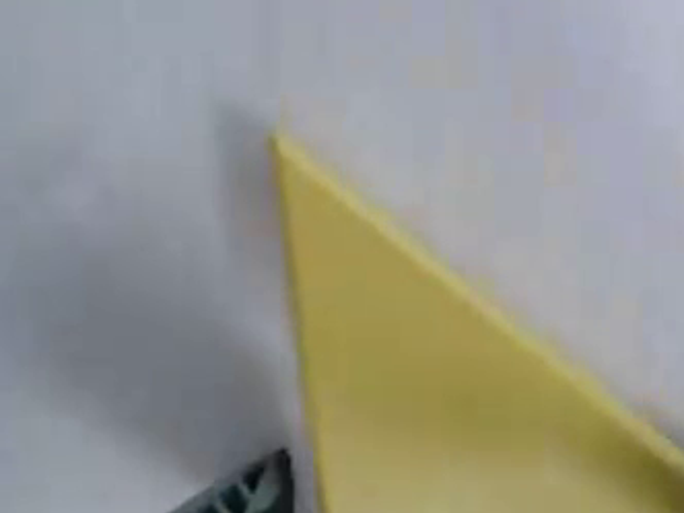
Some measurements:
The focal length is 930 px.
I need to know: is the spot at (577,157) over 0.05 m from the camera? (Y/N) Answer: Y
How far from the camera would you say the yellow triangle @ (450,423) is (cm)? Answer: Around 11.8 cm
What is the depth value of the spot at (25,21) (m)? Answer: Around 0.107 m
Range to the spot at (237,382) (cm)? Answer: Around 11.9 cm
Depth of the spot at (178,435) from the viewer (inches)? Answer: Around 4.7 in
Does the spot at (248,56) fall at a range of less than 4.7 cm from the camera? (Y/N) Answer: N
